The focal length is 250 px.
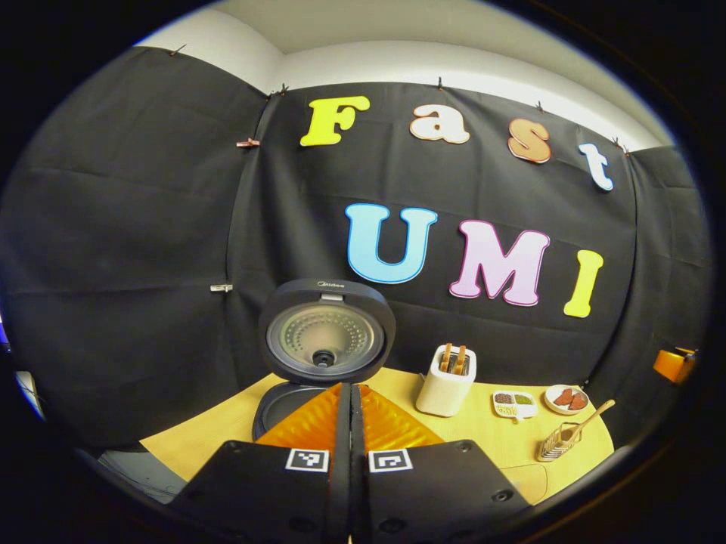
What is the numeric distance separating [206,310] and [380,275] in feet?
2.395

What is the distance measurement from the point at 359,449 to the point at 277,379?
722 millimetres

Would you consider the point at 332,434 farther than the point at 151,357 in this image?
No

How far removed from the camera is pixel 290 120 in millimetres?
882

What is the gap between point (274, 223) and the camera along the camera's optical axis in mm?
932

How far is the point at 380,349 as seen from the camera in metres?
0.420

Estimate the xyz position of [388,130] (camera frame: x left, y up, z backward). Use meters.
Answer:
(-0.110, 0.645, -0.813)

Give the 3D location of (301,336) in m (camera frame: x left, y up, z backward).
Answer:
(0.107, -0.129, -0.399)

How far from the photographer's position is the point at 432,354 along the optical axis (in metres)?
0.852

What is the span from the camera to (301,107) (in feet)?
2.840

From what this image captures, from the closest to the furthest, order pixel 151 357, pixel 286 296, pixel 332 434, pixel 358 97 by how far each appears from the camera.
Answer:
pixel 332 434, pixel 286 296, pixel 151 357, pixel 358 97

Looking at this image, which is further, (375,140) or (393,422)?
(375,140)

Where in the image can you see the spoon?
(588, 420)

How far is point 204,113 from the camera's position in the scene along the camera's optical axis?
1.967 ft

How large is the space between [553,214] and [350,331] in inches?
34.99

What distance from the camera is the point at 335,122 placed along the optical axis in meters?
0.848

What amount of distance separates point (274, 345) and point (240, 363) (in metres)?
0.813

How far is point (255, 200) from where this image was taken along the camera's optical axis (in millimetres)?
940
